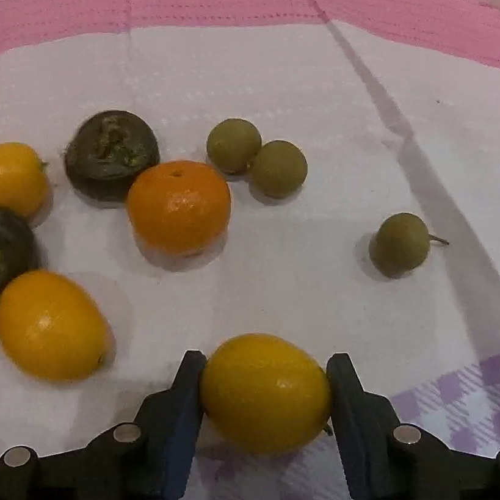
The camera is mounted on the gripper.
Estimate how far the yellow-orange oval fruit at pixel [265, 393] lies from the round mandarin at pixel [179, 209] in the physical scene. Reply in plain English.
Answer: Going straight from the round mandarin at pixel [179, 209] to the yellow-orange oval fruit at pixel [265, 393] covers 6.9 centimeters.
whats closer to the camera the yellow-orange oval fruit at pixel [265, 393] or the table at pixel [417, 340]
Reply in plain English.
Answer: Of the yellow-orange oval fruit at pixel [265, 393] and the table at pixel [417, 340], nearest the camera position is the yellow-orange oval fruit.
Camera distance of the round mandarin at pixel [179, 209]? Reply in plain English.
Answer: The estimated depth of the round mandarin at pixel [179, 209] from the camera is 12.7 centimeters.
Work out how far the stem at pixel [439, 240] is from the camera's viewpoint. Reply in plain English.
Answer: The stem at pixel [439, 240] lies at roughly 17.1 centimeters from the camera.
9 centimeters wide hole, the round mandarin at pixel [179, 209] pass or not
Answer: yes
